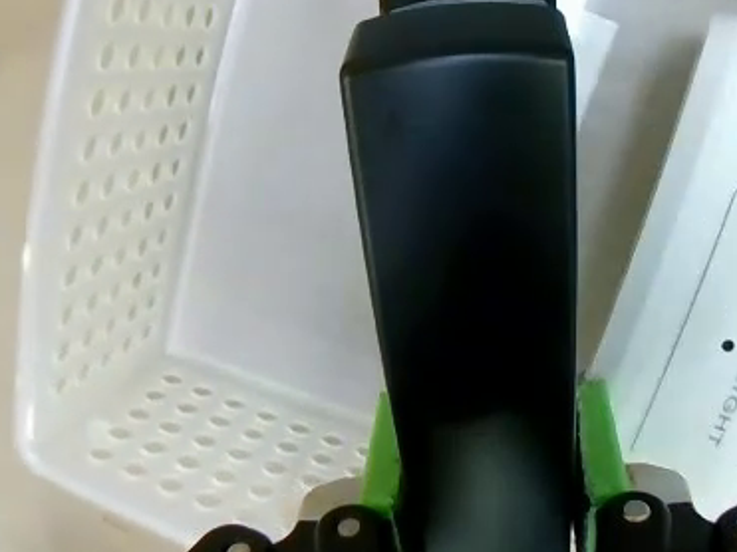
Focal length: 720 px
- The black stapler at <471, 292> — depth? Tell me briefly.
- The range from the camera to the black stapler at <471, 292> is 10.1 centimetres.
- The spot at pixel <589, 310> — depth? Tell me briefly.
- The range from the camera to the spot at pixel <589, 310> is 22.7 centimetres.
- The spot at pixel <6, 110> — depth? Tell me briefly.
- The range from the camera to the spot at pixel <6, 110> is 25.5 centimetres.
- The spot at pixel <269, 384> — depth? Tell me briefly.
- The range from the camera to the spot at pixel <269, 384> is 26.0 centimetres.
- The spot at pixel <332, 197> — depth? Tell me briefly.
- The range from the camera to the spot at pixel <332, 197> is 23.5 centimetres.
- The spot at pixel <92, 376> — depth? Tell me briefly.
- The range from the camera to the spot at pixel <92, 376> is 21.8 centimetres.
